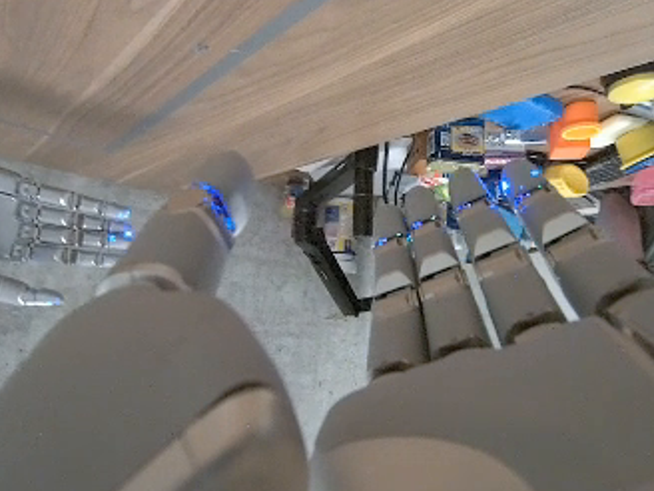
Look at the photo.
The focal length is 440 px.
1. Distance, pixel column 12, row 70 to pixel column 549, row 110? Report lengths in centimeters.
70.2 cm.
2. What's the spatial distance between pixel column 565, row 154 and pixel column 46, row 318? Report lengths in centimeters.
101.1 cm.
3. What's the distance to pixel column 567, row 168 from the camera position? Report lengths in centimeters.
87.9 cm.
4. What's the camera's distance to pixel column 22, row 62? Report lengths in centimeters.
49.5 cm.
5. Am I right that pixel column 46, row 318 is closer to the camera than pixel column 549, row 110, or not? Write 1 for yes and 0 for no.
0
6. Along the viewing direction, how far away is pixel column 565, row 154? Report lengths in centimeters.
72.6 cm.
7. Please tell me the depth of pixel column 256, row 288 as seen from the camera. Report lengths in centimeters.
120.7 cm.
